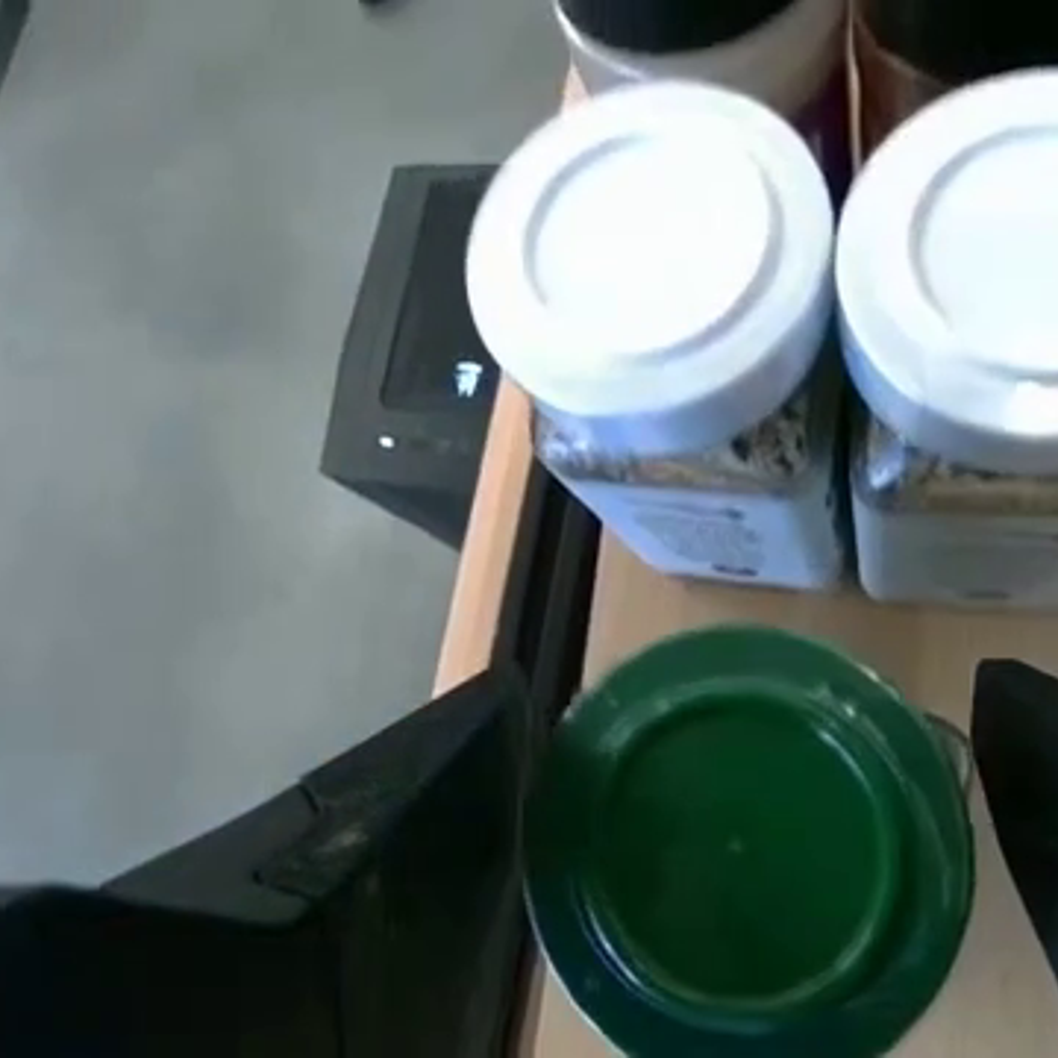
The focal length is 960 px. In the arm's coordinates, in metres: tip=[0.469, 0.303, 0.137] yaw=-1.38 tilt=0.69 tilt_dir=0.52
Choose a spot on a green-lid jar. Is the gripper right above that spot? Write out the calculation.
Green-lid jar: pixel (739, 827)
Where the gripper would land: (759, 702)
Error right in the image ≈ 0.001 m
Error up in the image ≈ -0.014 m
Image right, in the arm's axes = (cos(yaw), sin(yaw)) = (cos(-1.38), sin(-1.38)) = (0.190, -0.982)
Image up, in the arm's axes = (-sin(yaw), cos(yaw)) = (0.982, 0.190)
Move = error right × image right + error up × image up = 0.001 × (0.190, -0.982) + (-0.014) × (0.982, 0.190) = (-0.014, -0.004) m
Target = tip + move = (0.469, 0.303) + (-0.014, -0.004) = (0.455, 0.299) m
Length of the move = √((-0.014)² + (-0.004)²) = 0.015 m
Lined up (within 0.02 m)? 0.015 < 0.02, so yes
